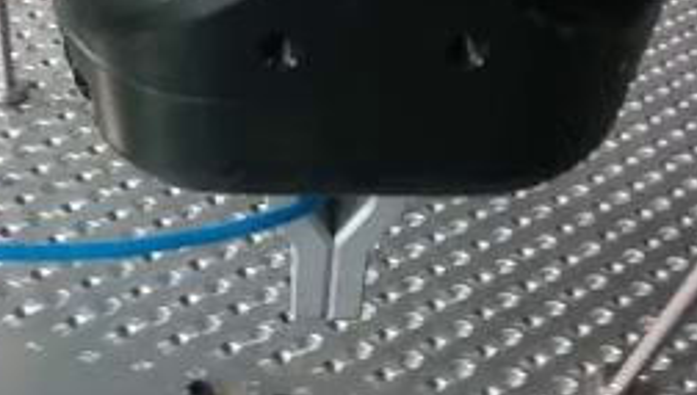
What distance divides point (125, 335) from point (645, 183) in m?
0.272

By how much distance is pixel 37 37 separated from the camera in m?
0.439

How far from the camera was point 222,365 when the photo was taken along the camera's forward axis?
30.8cm

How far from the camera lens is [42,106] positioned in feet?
1.306

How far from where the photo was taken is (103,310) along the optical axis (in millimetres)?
316

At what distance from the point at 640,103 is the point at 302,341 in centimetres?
26.9

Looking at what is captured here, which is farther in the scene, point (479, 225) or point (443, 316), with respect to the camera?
point (479, 225)

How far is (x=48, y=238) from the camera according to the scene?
0.338 m

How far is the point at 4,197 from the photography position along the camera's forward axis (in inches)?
13.75

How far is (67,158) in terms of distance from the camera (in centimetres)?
37.7

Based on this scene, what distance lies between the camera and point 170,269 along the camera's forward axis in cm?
33.8

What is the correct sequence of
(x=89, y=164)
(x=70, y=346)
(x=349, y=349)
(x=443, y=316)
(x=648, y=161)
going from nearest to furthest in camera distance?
(x=70, y=346)
(x=349, y=349)
(x=443, y=316)
(x=89, y=164)
(x=648, y=161)

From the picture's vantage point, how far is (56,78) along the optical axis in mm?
417

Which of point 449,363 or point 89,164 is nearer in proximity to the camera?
point 449,363

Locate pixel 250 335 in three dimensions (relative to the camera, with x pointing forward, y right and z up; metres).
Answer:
(0.322, -0.038, -0.054)

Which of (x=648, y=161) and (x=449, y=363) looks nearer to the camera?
(x=449, y=363)

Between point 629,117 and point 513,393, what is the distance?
21.5 centimetres

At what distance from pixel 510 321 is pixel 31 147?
0.740 ft

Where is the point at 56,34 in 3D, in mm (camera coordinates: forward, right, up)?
(443, -156, 88)

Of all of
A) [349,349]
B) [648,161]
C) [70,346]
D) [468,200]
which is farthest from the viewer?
[648,161]

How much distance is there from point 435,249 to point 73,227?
157mm

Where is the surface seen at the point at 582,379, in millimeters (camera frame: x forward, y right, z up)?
(337, 91, -72)

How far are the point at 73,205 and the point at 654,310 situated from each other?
0.254 meters
